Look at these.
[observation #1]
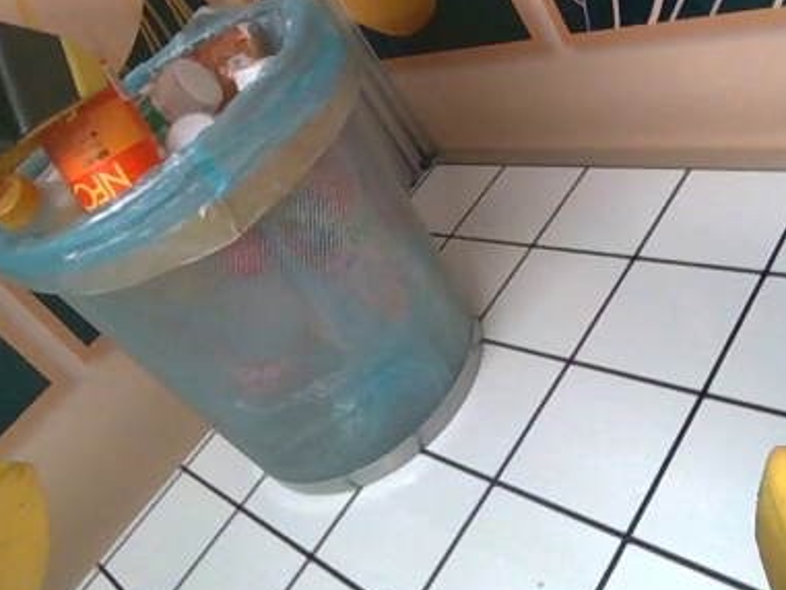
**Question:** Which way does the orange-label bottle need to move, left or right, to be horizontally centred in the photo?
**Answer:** Right.

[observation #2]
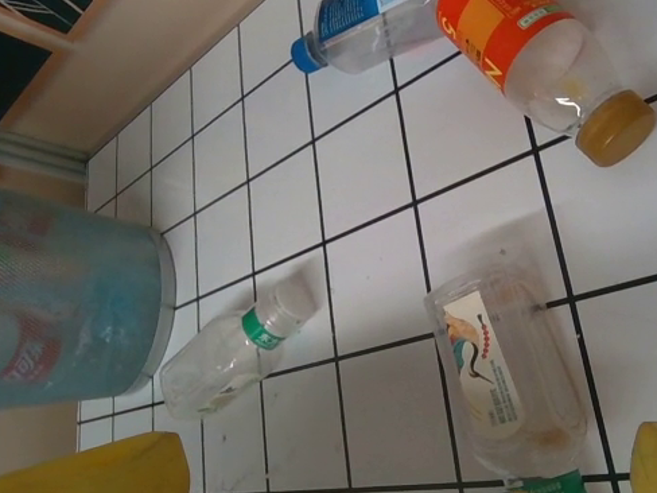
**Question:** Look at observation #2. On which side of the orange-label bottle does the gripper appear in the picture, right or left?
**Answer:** Left.

